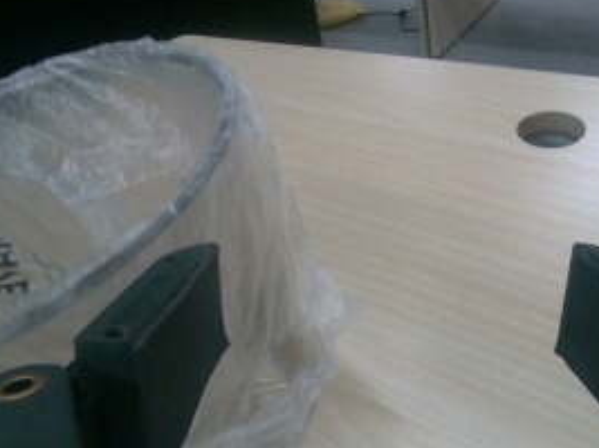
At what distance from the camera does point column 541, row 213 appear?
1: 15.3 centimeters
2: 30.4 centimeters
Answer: 2
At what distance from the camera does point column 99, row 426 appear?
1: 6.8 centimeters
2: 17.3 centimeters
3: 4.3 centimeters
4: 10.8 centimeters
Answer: 1
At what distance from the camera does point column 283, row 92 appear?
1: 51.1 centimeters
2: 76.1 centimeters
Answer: 1
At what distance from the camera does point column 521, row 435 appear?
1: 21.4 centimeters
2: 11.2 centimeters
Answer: 1
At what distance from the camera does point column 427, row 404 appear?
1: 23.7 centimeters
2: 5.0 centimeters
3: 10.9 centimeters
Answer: 1
